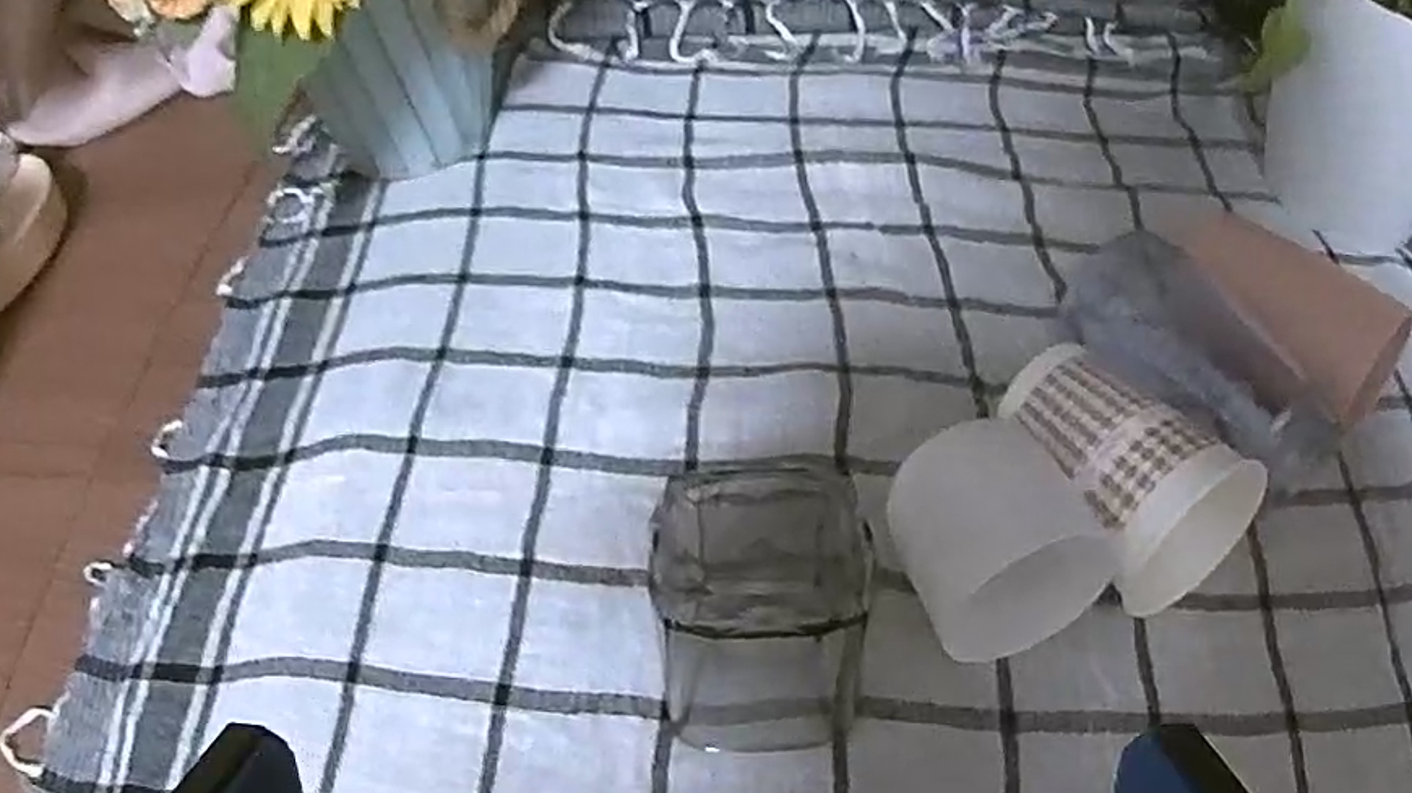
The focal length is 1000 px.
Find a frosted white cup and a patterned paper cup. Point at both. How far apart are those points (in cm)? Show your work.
Frosted white cup: pixel (1003, 552), depth ~ 29.8 cm
Patterned paper cup: pixel (1174, 493), depth ~ 30.5 cm
Difference in the image plane ~ 6.5 cm
Depth difference = 30.5 - 29.8 = 0.7 cm
Total distance = sqrt(difference in the image plane**2 + depth difference**2) = sqrt(6.5**2 + 0.7**2) = 6.5 cm
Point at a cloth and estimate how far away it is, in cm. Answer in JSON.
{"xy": [760, 214], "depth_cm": 49.7}
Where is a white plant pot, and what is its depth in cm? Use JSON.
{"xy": [1381, 112], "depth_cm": 40.5}
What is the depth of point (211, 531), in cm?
38.7
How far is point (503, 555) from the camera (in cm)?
37.9
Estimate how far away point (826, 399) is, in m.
0.42
